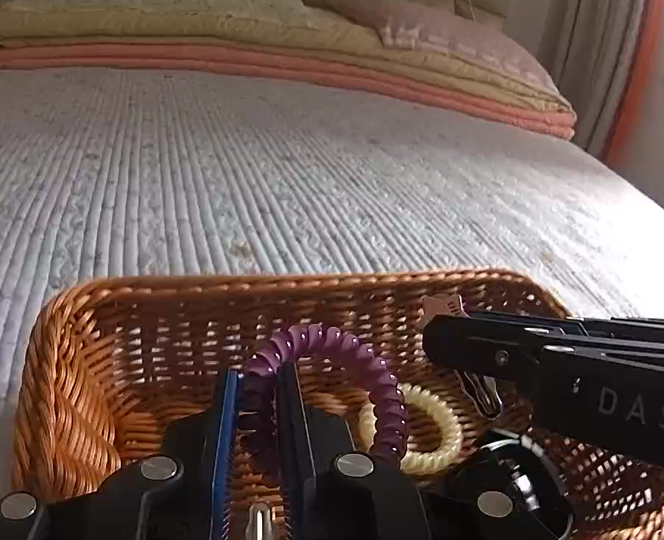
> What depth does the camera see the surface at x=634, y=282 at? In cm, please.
51.6cm
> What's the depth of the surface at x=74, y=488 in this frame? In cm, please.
12.0cm
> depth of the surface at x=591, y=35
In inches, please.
65.8in
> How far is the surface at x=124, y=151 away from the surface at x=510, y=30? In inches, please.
80.5in
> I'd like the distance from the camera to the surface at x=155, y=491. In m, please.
0.068m
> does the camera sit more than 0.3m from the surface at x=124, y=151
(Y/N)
Y
